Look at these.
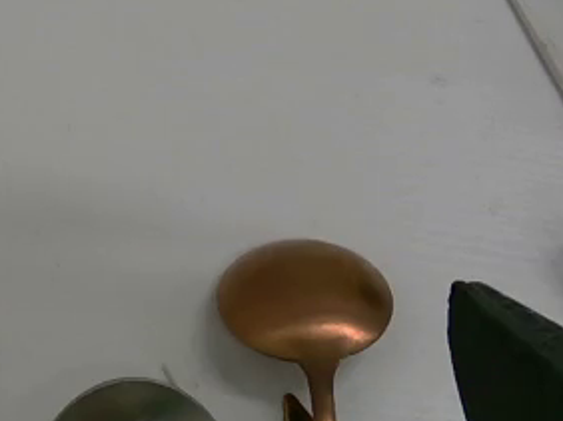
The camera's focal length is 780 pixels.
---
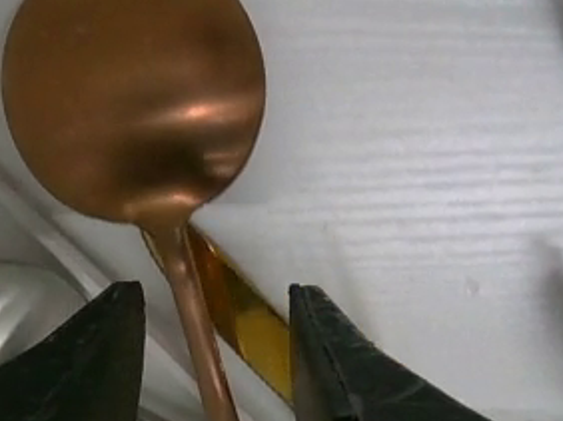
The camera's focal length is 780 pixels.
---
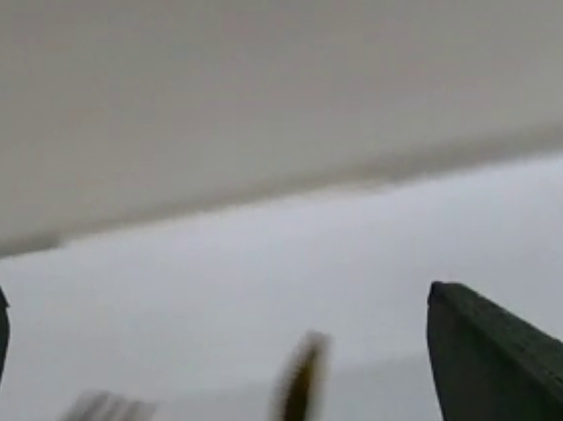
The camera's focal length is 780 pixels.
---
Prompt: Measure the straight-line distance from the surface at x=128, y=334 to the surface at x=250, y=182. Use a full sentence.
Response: The vector from the surface at x=128, y=334 to the surface at x=250, y=182 has a length of 12.7 cm.

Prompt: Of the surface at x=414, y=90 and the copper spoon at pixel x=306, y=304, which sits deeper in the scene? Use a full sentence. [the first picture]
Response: Checking the surface at x=414, y=90 against the copper spoon at pixel x=306, y=304, the farther from the camera turns out to be the surface at x=414, y=90.

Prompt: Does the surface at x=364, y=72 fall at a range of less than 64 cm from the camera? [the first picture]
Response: yes

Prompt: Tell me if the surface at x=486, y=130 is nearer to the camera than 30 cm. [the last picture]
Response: no

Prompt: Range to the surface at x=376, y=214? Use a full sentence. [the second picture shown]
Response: The distance from the camera to the surface at x=376, y=214 is 17.4 cm.

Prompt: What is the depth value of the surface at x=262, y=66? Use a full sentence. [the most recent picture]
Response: The depth of the surface at x=262, y=66 is 43.0 cm.

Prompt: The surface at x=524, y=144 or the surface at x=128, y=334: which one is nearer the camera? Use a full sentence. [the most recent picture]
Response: For the surface at x=524, y=144 versus the surface at x=128, y=334, closer to the camera is the surface at x=128, y=334.

